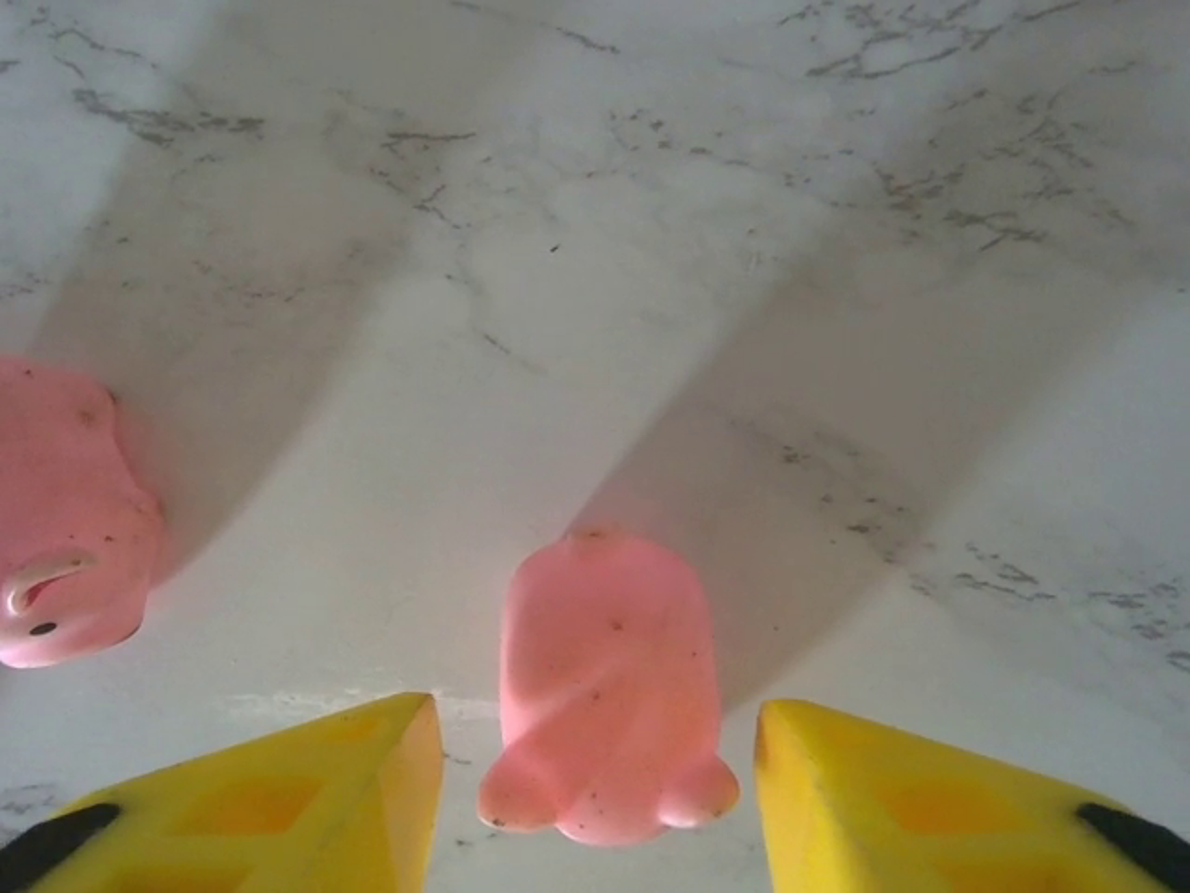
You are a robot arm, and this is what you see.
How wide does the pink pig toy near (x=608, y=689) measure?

0.029m.

